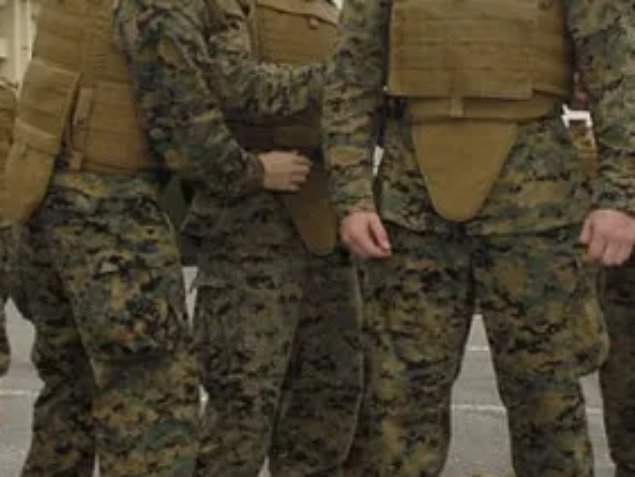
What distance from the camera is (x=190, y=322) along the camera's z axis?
3.57 meters

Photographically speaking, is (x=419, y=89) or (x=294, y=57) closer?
(x=419, y=89)

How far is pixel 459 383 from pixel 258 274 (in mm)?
3849

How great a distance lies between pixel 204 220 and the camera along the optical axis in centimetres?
367

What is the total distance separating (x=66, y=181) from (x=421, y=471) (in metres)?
1.17

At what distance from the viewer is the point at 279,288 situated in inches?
141

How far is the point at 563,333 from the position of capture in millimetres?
3143

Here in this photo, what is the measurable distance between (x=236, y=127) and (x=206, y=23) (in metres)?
0.50

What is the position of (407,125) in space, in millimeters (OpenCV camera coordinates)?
(236, -296, 3303)

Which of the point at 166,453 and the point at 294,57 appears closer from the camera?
the point at 166,453

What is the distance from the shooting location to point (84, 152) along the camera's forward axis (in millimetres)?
3230

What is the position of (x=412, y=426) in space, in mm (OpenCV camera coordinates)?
(239, 474, 3230)

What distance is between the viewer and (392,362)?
3.23 metres

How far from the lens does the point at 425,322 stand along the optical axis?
3.21 metres

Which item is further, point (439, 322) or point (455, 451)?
point (455, 451)

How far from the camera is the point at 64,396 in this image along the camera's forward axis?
3.40 m

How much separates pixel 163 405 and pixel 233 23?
3.51 ft

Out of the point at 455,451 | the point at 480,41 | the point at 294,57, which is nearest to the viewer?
the point at 480,41

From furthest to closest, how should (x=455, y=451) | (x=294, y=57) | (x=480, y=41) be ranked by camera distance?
(x=455, y=451)
(x=294, y=57)
(x=480, y=41)

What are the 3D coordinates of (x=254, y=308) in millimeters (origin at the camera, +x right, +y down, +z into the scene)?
(-179, 197, 3560)

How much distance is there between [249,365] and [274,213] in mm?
434

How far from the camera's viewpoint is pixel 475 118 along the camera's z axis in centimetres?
316

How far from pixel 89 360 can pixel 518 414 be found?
1.13 meters
